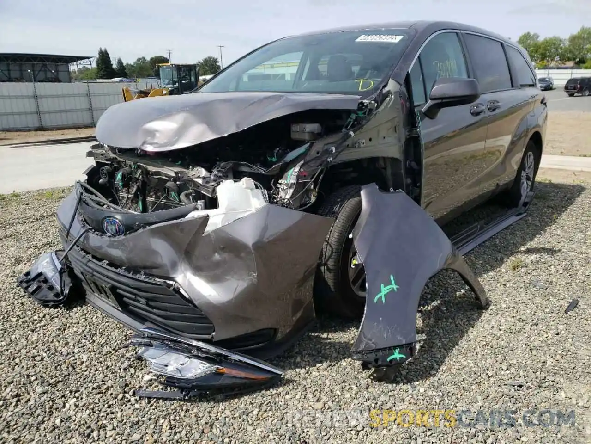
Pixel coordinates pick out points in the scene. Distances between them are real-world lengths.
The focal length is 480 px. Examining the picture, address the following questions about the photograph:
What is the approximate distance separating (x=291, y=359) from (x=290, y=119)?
134cm

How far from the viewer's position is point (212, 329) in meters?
2.35

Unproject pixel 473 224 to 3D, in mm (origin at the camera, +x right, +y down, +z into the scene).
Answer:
(1885, 27, 5125)

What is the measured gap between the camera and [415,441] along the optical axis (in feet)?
6.71

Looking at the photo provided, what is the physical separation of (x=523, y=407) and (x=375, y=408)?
687mm

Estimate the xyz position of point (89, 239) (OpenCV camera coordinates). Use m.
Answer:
(-1.17, 0.10, 2.75)

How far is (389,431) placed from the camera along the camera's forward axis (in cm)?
211

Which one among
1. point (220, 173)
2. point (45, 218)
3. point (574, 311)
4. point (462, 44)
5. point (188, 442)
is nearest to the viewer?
point (188, 442)

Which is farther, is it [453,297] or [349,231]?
[453,297]

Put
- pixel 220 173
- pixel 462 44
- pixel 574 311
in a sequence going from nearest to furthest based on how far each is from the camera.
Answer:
1. pixel 220 173
2. pixel 574 311
3. pixel 462 44

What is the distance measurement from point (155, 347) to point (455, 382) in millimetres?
1502

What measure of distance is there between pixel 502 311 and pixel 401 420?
1.38 metres

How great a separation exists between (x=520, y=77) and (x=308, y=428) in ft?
15.1

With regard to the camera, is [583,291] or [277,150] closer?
[277,150]

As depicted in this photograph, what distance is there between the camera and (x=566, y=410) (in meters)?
2.23

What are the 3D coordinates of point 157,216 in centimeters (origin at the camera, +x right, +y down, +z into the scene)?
(-70, -3, 243)

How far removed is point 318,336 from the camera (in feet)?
9.41

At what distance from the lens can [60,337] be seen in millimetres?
2924

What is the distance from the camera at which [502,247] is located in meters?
4.46

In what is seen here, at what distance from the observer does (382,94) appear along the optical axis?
119 inches

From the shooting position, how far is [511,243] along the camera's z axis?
4566 millimetres

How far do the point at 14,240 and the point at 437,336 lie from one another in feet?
13.9
